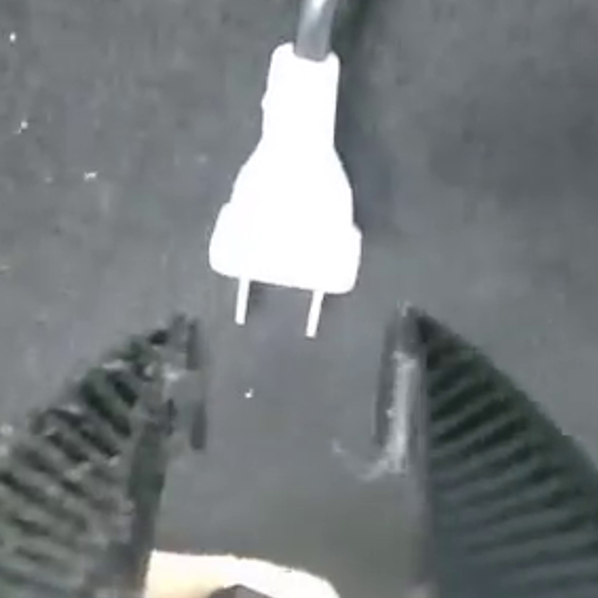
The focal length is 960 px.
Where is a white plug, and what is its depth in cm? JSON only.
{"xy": [284, 231], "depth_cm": 16.1}
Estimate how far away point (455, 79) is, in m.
0.15
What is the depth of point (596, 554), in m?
0.09
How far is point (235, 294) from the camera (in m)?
0.17
